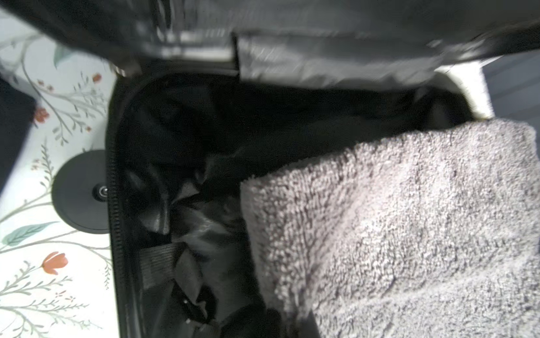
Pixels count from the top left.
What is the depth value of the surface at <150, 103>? 5.6 inches
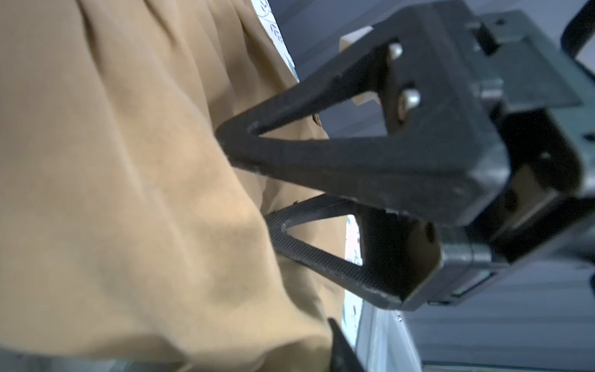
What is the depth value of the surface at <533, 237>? 3.0 inches
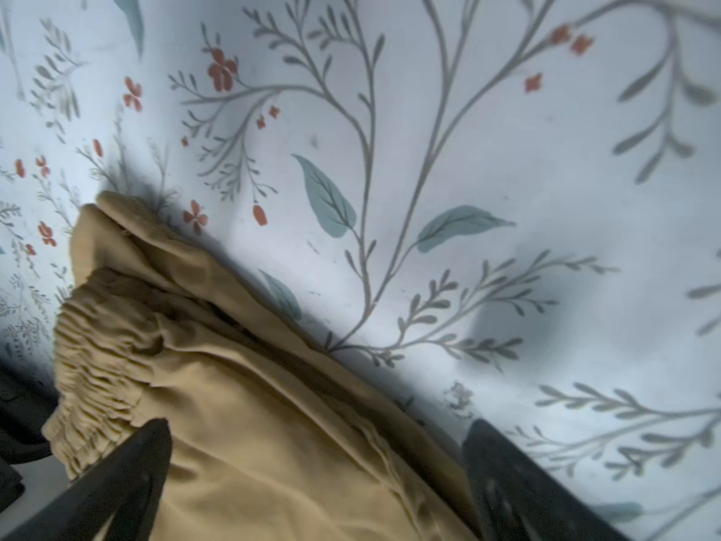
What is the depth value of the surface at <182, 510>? 5.7 inches
